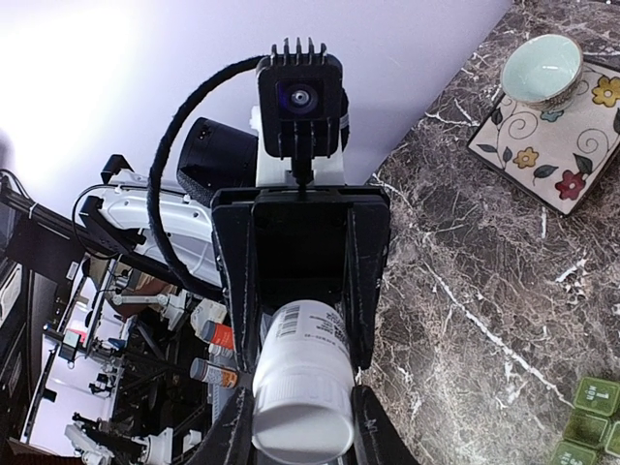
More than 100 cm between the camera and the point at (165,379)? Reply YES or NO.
YES

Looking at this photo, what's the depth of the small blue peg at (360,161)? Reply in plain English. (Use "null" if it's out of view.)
null

